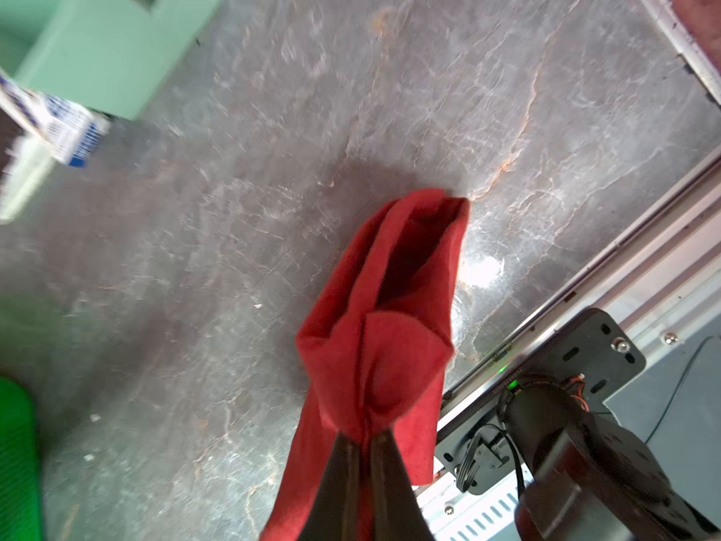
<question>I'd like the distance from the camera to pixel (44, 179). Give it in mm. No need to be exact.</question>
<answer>about 283 mm</answer>
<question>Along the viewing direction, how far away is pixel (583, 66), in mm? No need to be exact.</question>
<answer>about 238 mm</answer>
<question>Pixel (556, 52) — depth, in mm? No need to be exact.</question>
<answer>about 238 mm</answer>
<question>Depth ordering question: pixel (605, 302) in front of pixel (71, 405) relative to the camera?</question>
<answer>yes</answer>
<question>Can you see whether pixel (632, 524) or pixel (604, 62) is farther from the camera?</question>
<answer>pixel (604, 62)</answer>
